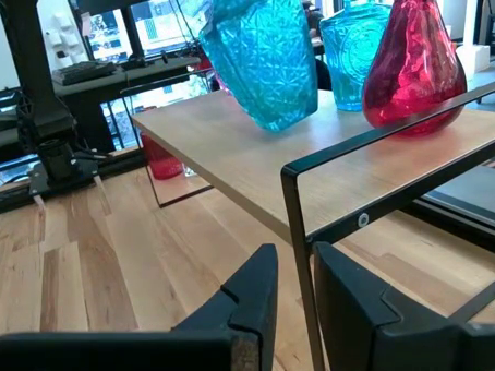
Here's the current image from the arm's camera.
Which way should the red vase at column 415, row 78 slide to reach the farther side edge of the photo, left or right? -> Left.
To shift the view from the red vase at column 415, row 78 toward the large teal-blue vase at column 253, row 36, should the camera pan right or left? -> Left.
